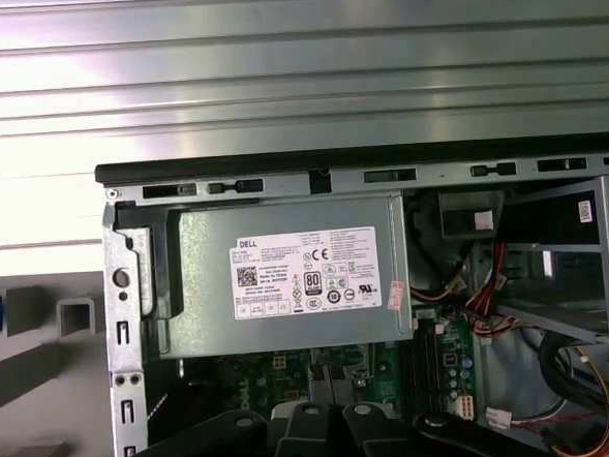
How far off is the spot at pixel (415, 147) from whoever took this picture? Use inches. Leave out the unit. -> 8.2
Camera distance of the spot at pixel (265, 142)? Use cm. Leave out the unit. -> 37.7
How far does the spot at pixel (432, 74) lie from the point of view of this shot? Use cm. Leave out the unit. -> 38.6
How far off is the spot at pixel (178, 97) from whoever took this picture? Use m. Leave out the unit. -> 0.375
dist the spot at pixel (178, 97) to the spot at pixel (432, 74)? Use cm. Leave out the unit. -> 23.9
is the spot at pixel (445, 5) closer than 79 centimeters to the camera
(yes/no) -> Yes
